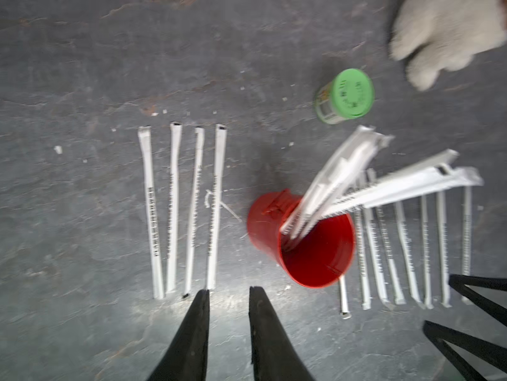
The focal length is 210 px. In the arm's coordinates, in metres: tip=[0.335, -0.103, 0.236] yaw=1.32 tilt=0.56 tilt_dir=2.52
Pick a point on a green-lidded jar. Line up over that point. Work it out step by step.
Green-lidded jar: at (345, 98)
Going straight down, the gripper lands at: (196, 227)
Error right in the picture: about 0.215 m
Error up in the picture: about 0.177 m
Picture right, in the arm's axes = (cos(yaw), sin(yaw)) = (cos(1.32), sin(1.32)) = (0.248, 0.969)
Picture up, in the arm's axes = (-sin(yaw), cos(yaw)) = (-0.969, 0.248)
Move = error right * picture right + error up * picture up = 0.215 * (0.248, 0.969) + 0.177 * (-0.969, 0.248) = (-0.118, 0.252) m
New position = tip + move = (0.335, -0.103) + (-0.118, 0.252) = (0.217, 0.149) m
Distance to move = sqrt((-0.118)^2 + 0.252^2) = 0.278 m
Lined up already (within 0.02 m)? 0.278 >= 0.02, so no
